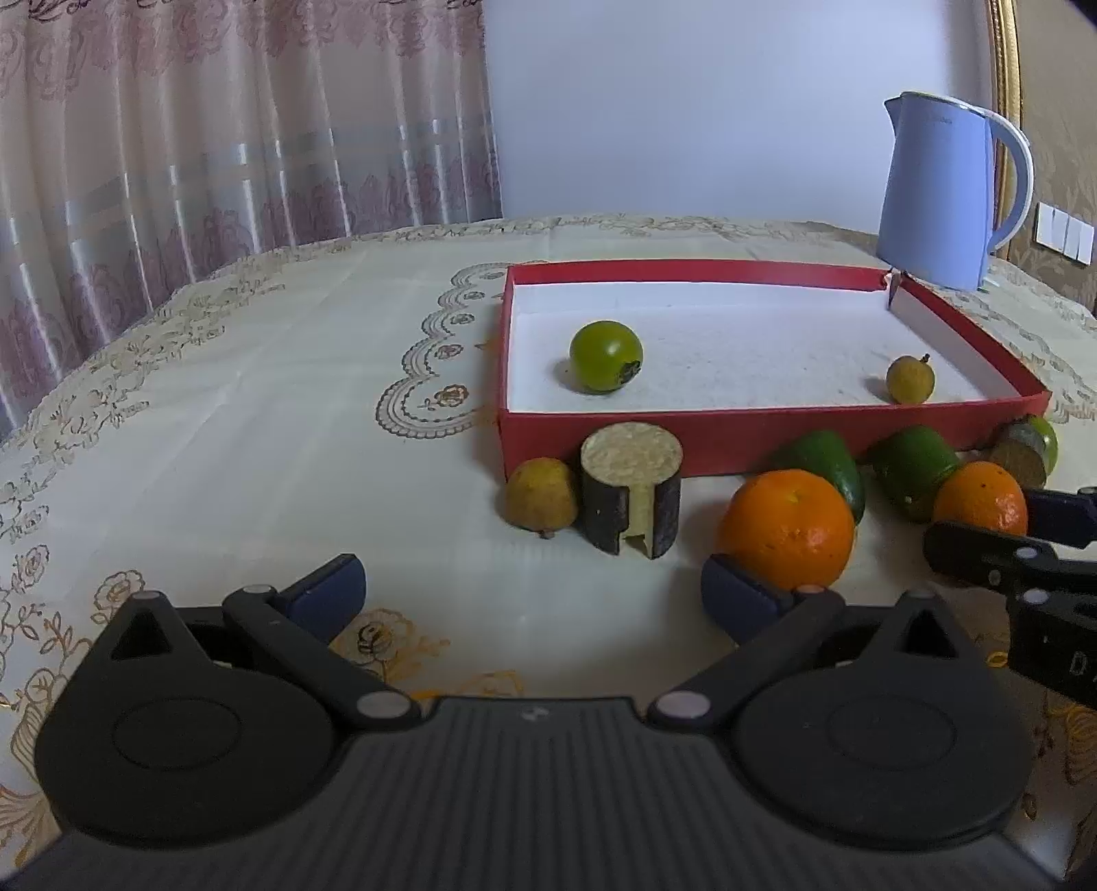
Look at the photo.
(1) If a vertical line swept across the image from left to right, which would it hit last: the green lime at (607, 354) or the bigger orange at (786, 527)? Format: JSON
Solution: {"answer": "the bigger orange"}
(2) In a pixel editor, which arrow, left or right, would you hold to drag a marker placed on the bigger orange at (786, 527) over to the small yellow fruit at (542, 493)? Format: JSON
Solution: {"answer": "left"}
